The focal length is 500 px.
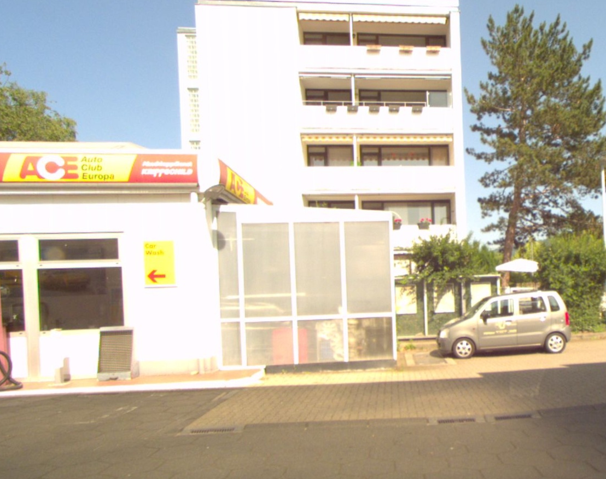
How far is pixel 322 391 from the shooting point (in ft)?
29.4

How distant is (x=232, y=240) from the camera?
36.8 feet

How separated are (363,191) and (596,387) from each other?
1750 centimetres

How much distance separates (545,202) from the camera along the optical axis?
82.3ft

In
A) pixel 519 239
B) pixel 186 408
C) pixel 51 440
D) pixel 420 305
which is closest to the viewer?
pixel 51 440

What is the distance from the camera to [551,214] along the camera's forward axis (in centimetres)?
2573

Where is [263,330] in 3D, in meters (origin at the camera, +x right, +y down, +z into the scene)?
(-0.70, 1.91, 10.90)

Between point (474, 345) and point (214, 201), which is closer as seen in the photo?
point (214, 201)

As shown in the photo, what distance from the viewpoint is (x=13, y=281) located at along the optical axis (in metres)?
12.9

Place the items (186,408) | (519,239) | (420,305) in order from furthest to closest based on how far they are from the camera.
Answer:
(519,239), (420,305), (186,408)

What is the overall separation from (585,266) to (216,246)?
10.3m

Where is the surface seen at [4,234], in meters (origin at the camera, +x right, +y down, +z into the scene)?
(-5.22, 0.02, 11.41)

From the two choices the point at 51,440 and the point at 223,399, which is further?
the point at 223,399

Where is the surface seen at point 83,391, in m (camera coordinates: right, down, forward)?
(-3.82, 2.85, 10.50)

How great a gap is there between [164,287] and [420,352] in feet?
23.4

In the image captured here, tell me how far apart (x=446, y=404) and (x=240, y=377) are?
472cm

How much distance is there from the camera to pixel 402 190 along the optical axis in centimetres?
2392

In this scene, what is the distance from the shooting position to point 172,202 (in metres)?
10.9

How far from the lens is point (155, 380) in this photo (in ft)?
35.5

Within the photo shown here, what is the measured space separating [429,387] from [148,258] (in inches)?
237

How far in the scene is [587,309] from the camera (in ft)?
45.2

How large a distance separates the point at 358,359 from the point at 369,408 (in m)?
3.10

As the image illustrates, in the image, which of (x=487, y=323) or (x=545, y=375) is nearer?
(x=545, y=375)
